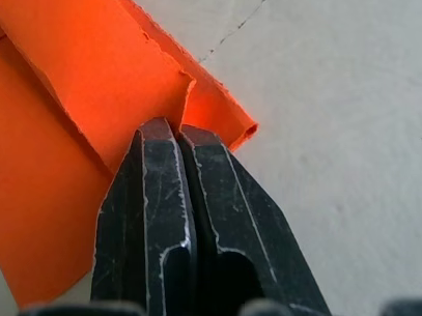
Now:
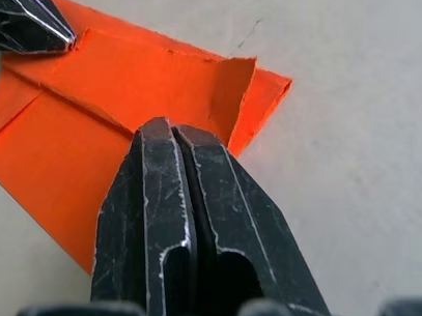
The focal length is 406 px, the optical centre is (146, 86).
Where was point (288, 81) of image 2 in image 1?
moved
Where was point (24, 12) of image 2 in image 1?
moved
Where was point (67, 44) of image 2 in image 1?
moved
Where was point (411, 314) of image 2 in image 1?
on the gripper
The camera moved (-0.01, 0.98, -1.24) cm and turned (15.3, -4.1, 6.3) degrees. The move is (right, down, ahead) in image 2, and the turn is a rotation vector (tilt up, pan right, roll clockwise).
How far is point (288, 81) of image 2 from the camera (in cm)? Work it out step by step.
In image 1: it moved, so can't triangulate
Depth: about 11.9 cm
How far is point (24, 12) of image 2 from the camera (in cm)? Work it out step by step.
In image 1: it moved, so can't triangulate
Depth: about 14.3 cm
